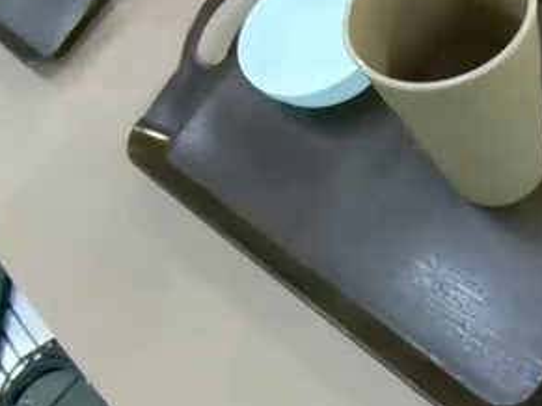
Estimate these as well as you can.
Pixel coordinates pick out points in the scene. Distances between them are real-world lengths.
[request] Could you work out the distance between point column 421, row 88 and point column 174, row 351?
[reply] 29.2cm
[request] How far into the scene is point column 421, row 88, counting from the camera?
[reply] 27.1cm
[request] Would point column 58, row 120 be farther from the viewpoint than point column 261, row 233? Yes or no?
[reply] Yes
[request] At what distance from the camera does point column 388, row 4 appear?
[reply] 32.1cm
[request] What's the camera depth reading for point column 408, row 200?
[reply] 43.1cm
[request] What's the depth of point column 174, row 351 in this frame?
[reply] 48.2cm
